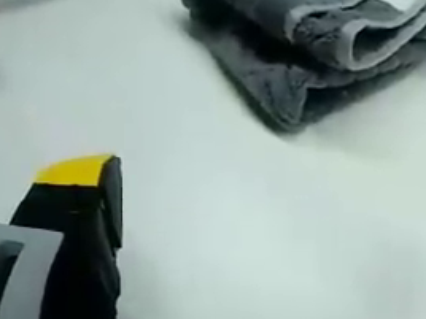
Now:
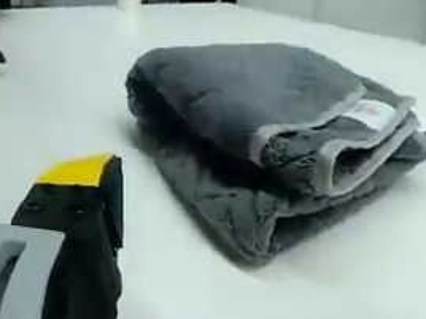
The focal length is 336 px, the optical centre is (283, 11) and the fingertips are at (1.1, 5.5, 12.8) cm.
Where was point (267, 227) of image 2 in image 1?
[300, 97]
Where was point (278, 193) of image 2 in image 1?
[308, 67]
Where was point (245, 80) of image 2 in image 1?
out of view
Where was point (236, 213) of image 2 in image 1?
[273, 85]
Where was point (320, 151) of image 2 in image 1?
[342, 29]
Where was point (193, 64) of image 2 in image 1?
out of view
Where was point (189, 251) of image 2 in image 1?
[234, 121]
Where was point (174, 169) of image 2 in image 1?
[221, 50]
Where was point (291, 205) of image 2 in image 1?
[320, 77]
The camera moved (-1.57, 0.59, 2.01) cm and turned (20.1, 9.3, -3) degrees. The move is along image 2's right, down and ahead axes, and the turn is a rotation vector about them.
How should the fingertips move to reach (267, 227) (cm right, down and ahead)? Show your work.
Same point in image 1: (300, 97)
Lens distortion: too large to triangulate
Depth by eye ≈ 13.7 cm
Right of the camera ≈ -0.8 cm
Down from the camera ≈ 10.4 cm
From the fingertips = (right, down, depth) - fingertips = (-0.8, 10.4, 13.7) - (1.1, 5.5, 12.8) = (-1.9, 4.9, 0.9) cm
Between the fingers? no
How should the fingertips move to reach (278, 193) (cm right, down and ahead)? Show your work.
Same point in image 1: (308, 67)
Lens distortion: significant, but it mostly cancels in the depth
Without the rotation = (308, 67) rotated by (-20.1, -9.3, 3) degrees = (246, 202)
Parallax in x = 246 - 278 = -32 px
Pixels from centre = 246 - 283 = -37 px
Depth = (focal length · move right - pixels from centre · move ahead) / parallax = (336 · (-1.57) - (-37) · 2.01) / (-32) = (-527.52 - (-74.37)) / (-32) = -453.15 / (-32) = 14.2 cm
Right of the camera ≈ -0.2 cm
Down from the camera ≈ 8.7 cm
From the fingertips = (right, down, depth) - fingertips = (-0.2, 8.7, 14.2) - (1.1, 5.5, 12.8) = (-1.3, 3.2, 1.4) cm
Between the fingers? no
